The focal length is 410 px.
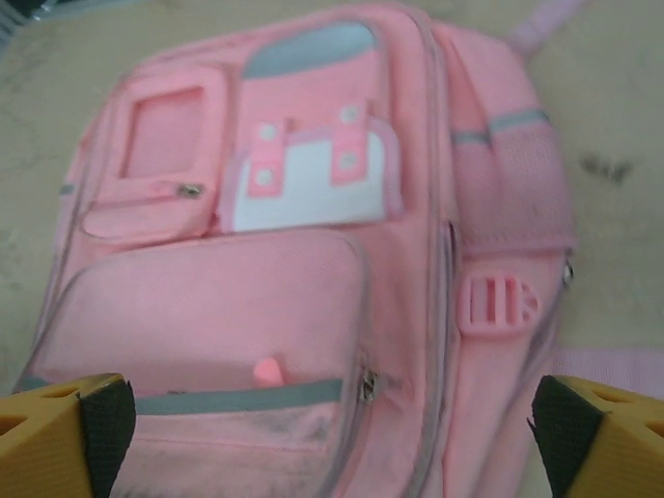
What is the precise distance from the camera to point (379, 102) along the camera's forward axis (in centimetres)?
27.1

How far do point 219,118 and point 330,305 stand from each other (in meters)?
0.183

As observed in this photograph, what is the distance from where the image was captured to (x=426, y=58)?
281 millimetres

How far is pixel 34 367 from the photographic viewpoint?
0.259 m

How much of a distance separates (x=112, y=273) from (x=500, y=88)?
0.289 m

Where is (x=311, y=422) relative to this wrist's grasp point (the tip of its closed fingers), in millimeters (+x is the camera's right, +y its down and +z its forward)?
(-9, 44, 86)

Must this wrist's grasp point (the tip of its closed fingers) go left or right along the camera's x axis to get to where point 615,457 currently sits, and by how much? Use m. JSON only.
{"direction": "right", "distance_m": 0.047}

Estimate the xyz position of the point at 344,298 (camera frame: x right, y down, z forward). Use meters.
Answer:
(0.008, 0.026, 0.204)

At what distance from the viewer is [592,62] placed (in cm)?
29.8

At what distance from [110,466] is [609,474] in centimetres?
9.7

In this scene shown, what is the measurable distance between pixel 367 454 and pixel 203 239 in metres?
0.178

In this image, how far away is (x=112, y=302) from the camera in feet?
0.860

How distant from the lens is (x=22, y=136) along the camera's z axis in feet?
1.710

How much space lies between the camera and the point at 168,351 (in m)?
0.230

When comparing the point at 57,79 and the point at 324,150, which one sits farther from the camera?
the point at 57,79

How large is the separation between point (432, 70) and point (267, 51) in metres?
0.131

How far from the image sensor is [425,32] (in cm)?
29.0

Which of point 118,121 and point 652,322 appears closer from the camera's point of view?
point 652,322

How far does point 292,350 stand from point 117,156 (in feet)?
0.774

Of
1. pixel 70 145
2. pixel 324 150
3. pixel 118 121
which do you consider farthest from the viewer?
pixel 70 145

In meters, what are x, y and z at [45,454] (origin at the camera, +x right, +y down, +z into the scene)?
(-0.048, 0.035, 0.068)

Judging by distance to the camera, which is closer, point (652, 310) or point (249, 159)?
point (652, 310)

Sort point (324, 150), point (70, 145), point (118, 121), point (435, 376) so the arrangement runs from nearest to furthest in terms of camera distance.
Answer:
point (435, 376), point (324, 150), point (118, 121), point (70, 145)

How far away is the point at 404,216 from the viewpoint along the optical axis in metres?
0.243

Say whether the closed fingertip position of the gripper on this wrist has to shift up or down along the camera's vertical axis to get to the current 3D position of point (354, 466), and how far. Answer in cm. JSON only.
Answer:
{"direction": "down", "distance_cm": 6.5}

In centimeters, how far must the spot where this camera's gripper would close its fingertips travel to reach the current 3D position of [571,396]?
4.9

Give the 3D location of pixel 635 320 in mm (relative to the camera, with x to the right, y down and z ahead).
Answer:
(173, 42, 229)
